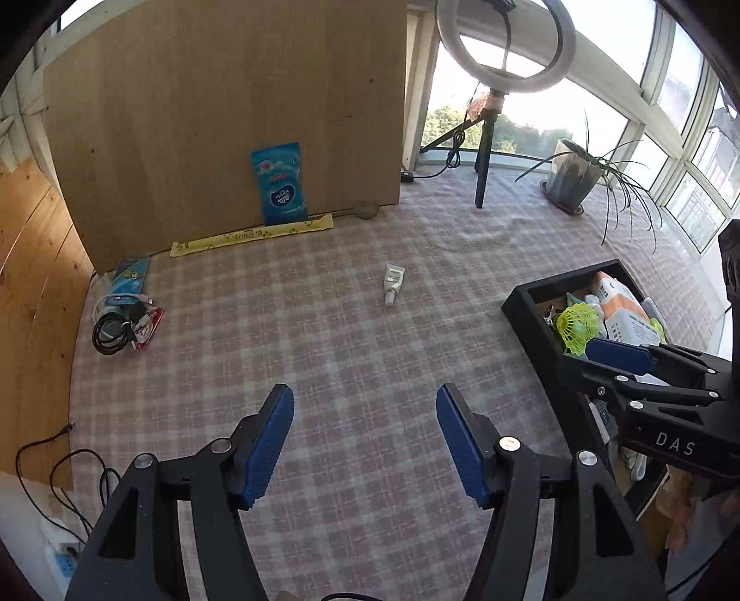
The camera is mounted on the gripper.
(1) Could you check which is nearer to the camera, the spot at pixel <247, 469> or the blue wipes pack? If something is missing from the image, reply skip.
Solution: The spot at pixel <247, 469>.
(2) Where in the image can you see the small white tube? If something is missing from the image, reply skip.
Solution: <393, 282>
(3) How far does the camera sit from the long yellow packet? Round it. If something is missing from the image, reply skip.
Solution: Around 37 centimeters.
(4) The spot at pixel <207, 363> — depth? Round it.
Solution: Around 27 centimeters.
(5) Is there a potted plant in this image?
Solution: Yes.
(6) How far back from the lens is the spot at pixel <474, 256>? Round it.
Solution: Around 39 centimeters.
